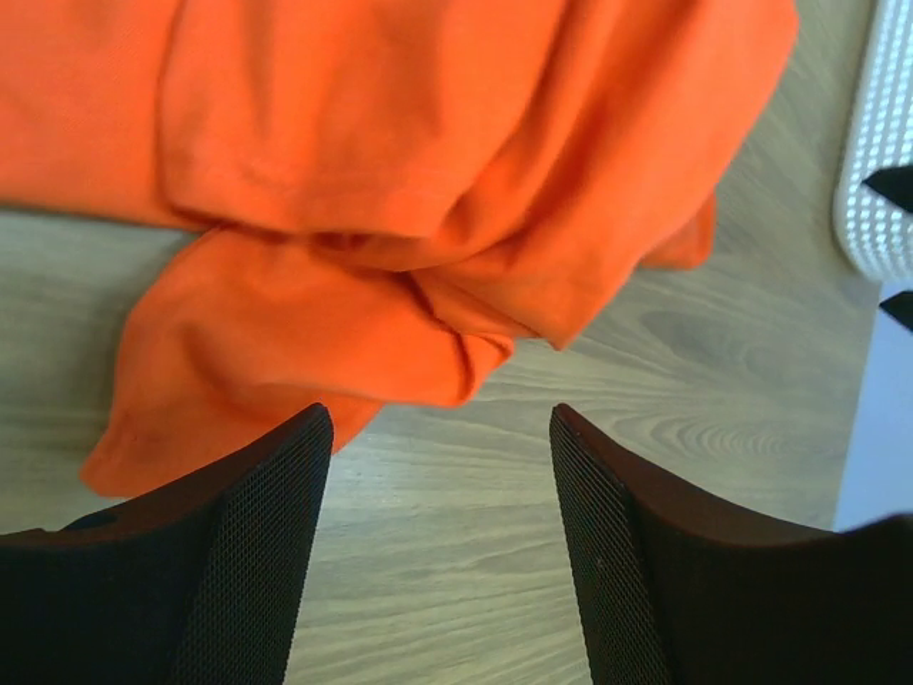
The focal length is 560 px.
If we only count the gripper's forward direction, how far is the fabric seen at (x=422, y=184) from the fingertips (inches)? Looks like 1.7in.
